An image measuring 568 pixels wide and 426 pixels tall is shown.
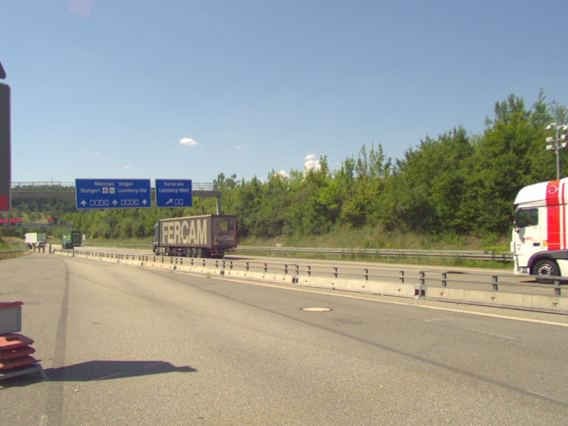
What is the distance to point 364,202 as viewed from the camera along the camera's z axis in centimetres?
5184

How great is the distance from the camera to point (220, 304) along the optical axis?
41.3 feet

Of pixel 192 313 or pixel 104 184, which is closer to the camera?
pixel 192 313

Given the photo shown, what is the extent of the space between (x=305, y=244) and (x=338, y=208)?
523 centimetres

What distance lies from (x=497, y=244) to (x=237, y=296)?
2678cm

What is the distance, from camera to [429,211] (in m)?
43.2

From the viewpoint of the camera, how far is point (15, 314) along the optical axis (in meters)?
10.0

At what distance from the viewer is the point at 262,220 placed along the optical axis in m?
63.9

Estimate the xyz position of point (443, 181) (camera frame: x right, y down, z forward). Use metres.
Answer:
(11.69, -2.24, 40.63)

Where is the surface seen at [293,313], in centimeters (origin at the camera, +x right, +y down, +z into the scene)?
(18, 206, 1084)

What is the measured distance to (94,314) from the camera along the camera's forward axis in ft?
33.3

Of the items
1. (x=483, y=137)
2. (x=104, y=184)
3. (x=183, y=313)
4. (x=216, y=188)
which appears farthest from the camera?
(x=216, y=188)

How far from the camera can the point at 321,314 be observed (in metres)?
10.8

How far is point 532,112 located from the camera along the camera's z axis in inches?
1624

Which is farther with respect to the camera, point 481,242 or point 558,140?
point 481,242

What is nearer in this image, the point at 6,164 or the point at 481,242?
the point at 6,164

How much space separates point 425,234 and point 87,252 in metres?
32.0

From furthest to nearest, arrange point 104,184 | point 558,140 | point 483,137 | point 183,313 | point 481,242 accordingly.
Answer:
1. point 104,184
2. point 483,137
3. point 481,242
4. point 558,140
5. point 183,313

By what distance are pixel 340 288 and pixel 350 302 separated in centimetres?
463

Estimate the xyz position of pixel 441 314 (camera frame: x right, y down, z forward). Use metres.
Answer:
(3.24, 2.08, 11.17)

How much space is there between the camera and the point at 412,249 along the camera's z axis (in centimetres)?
3771

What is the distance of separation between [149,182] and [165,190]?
7.56 feet

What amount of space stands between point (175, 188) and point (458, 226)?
1421 inches
